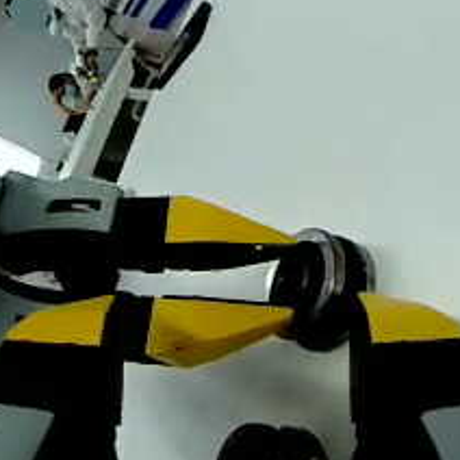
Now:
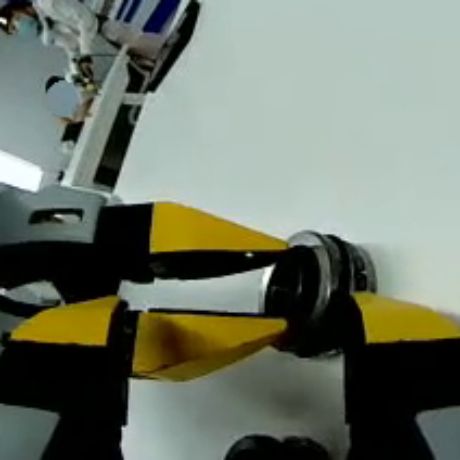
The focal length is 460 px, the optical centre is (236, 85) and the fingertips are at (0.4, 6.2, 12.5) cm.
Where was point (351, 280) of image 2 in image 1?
[354, 276]
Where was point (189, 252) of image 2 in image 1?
[202, 243]
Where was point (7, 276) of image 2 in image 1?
[21, 262]
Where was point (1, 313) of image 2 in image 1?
[14, 297]
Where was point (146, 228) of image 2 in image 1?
[162, 220]
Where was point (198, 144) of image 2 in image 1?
[205, 140]
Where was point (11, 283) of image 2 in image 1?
[23, 269]
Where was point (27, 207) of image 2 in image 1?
[45, 196]
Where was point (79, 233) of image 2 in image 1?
[96, 222]
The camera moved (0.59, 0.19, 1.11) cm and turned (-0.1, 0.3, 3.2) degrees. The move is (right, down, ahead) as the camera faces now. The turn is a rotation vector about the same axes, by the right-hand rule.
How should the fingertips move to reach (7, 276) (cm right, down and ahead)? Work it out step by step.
In image 1: (21, 262)
Lens distortion: too large to triangulate
Depth: about 16.4 cm
Right of the camera: about -9.6 cm
Down from the camera: about 8.0 cm
From the fingertips = (right, down, depth) - fingertips = (-9.6, 8.0, 16.4) - (0.4, 6.2, 12.5) = (-10.0, 1.8, 3.9) cm
Between the fingers? no
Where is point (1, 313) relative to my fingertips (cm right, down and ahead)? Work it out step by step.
In image 1: (14, 297)
Lens distortion: too large to triangulate
Depth: about 14.0 cm
Right of the camera: about -8.8 cm
Down from the camera: about 8.5 cm
From the fingertips = (right, down, depth) - fingertips = (-8.8, 8.5, 14.0) - (0.4, 6.2, 12.5) = (-9.2, 2.3, 1.5) cm
Between the fingers? no
